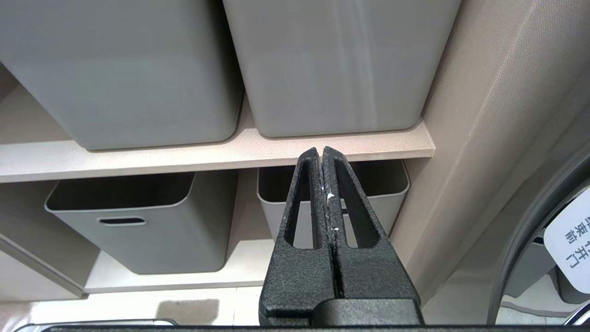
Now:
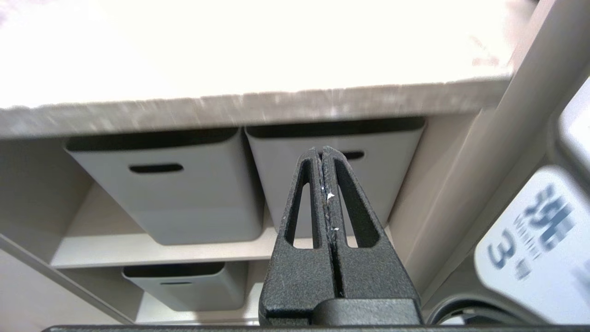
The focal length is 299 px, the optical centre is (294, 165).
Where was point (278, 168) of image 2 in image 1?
out of view
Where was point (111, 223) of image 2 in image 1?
[21, 130]
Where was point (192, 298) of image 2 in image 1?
[153, 250]
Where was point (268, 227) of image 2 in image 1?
[248, 126]
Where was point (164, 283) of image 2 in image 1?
[105, 220]
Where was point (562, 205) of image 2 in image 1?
out of view
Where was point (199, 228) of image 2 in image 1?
[136, 111]
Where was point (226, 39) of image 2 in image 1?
out of view
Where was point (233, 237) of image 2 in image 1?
[193, 135]
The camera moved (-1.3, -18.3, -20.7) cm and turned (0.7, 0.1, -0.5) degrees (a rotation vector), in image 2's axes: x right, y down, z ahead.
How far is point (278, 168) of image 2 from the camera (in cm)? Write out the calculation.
In image 1: out of view, so can't triangulate
Depth ≈ 44.2 cm
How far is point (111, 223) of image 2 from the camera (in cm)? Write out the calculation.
In image 1: (21, 130)
Lens distortion: small
With the camera's turn undone = (21, 130) rotated by (-0.7, -0.1, 0.5) degrees = (21, 131)
Disparity in y = 131 - 223 = -92 px
Pixels from centre = 131 - 165 = -34 px
Depth = (focal length · move down - pixels from centre · move ahead) / disparity = (299 · (-18.3) - (-34) · (-20.7)) / (-92) = (-5471.7 - 703.8) / (-92) = -6175.5 / (-92) = 67.1 cm
